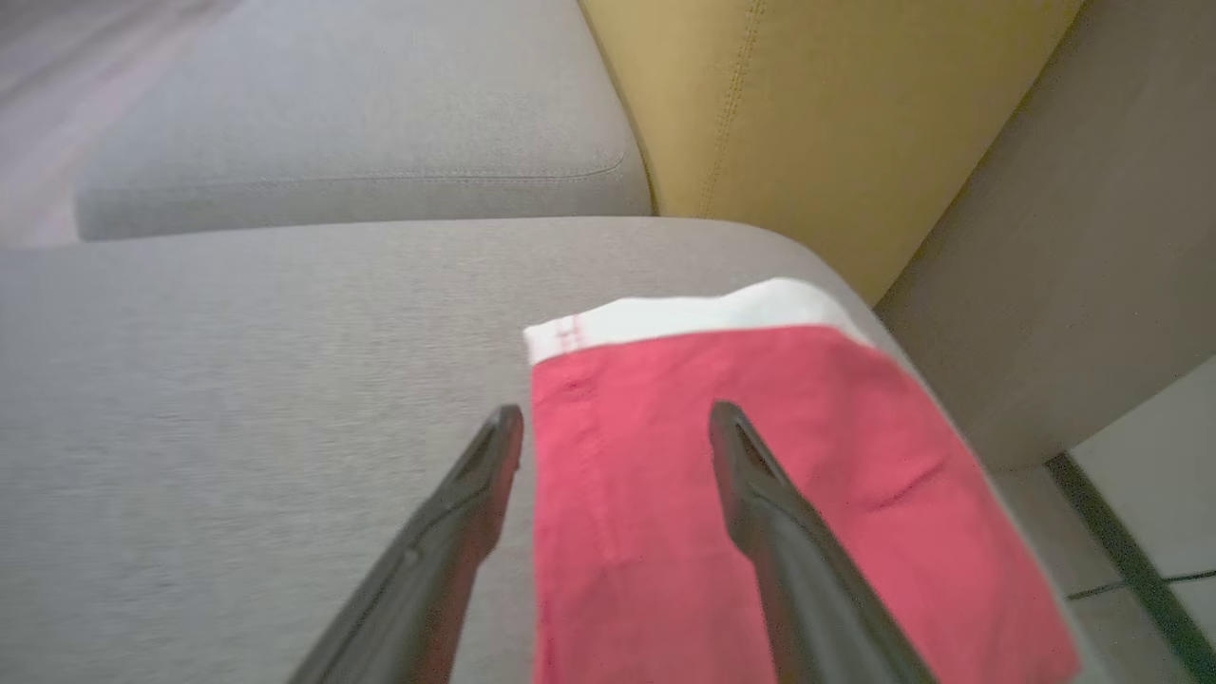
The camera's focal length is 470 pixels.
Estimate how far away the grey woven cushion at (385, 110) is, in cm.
47.8
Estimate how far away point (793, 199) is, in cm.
45.0
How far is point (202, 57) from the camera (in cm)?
50.0
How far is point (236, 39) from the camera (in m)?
0.536
